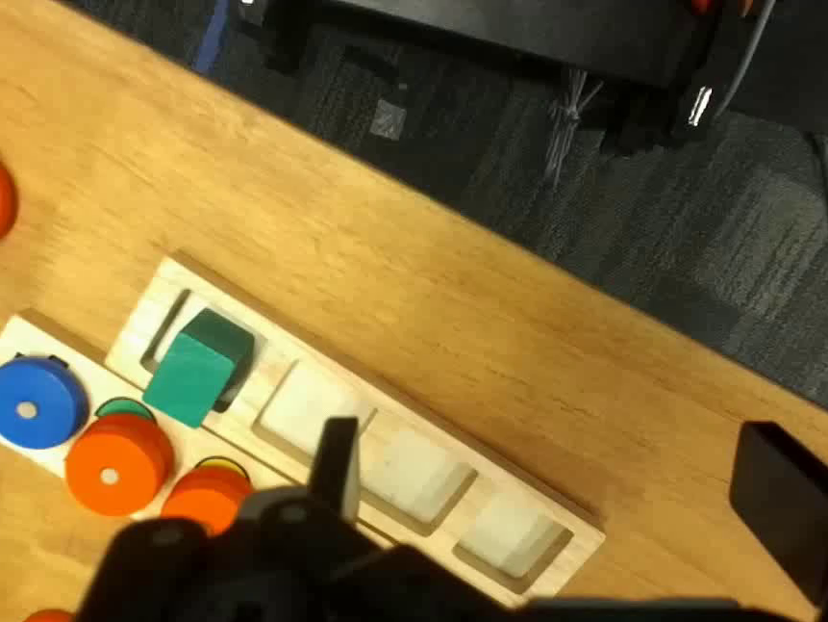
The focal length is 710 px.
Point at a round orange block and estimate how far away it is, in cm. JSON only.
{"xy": [121, 455], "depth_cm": 27.1}
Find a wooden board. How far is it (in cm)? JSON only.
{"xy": [455, 502], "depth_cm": 30.1}
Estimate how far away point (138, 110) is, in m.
0.266
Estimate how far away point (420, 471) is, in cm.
30.3
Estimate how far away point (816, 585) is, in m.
0.130
